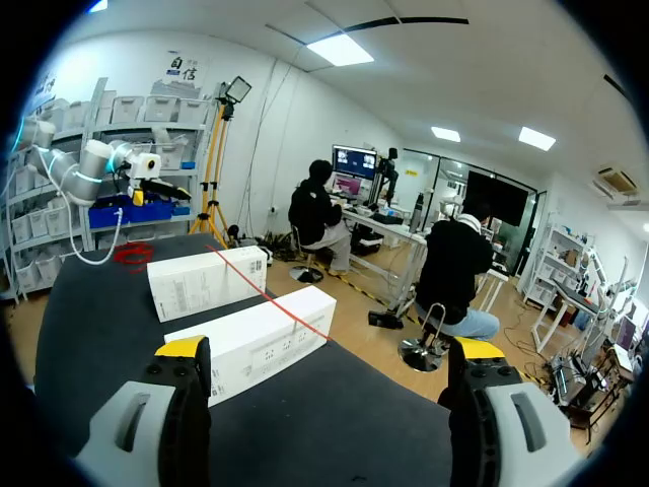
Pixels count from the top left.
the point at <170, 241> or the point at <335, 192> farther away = point at <335, 192>
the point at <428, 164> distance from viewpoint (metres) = 5.03
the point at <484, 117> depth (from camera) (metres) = 2.11
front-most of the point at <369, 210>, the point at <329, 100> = point at <369, 210>
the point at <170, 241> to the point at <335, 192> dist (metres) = 2.11
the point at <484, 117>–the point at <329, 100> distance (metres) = 2.53
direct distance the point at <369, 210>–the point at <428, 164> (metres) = 4.24
